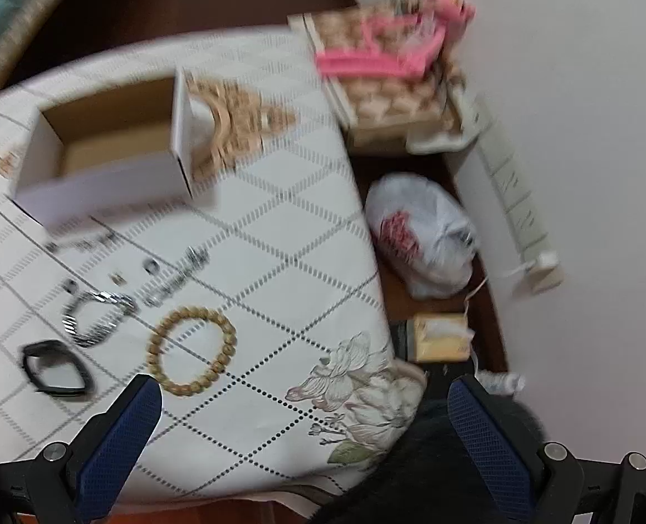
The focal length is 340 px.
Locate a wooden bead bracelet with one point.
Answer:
(193, 352)

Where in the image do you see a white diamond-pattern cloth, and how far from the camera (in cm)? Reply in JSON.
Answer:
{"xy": [285, 257], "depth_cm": 30.6}

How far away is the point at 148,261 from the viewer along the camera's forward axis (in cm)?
28.4

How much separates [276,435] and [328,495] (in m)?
0.09

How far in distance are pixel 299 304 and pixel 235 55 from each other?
0.35 m

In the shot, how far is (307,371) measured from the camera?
274 mm

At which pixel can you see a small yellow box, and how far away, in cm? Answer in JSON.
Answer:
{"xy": [441, 338], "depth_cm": 66.8}

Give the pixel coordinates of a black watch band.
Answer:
[57,366]

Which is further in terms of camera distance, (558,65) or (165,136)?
(558,65)

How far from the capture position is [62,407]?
8.74 inches

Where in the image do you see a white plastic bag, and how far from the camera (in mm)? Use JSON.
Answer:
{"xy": [424, 235], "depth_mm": 643}

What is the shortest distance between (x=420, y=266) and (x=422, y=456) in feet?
1.52

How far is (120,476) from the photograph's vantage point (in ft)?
0.22

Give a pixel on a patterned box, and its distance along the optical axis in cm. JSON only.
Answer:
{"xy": [390, 103], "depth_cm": 70.1}

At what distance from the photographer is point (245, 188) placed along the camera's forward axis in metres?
0.32

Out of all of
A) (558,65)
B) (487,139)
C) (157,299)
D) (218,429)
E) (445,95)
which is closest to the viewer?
(218,429)

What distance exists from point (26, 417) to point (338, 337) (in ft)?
1.03

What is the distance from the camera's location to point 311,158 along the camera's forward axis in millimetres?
348

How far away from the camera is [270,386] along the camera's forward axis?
0.871ft

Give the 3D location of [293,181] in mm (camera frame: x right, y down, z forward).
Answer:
(-29, -81, 335)

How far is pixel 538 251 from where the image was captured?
1.870 feet

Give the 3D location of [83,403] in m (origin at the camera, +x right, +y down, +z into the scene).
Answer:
(-0.210, 0.123, 0.229)

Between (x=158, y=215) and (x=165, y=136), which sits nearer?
(x=158, y=215)
